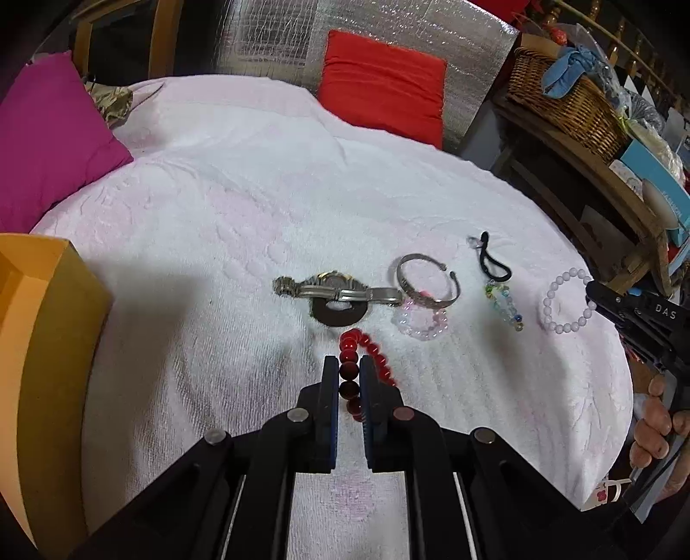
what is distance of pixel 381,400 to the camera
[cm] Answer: 8.2 cm.
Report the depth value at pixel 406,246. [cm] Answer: 25.6 cm.
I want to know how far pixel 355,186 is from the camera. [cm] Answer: 30.8 cm.
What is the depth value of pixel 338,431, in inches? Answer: 5.6 in.
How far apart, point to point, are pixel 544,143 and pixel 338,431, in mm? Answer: 952 mm.
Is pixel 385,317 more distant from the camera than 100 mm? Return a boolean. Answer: True
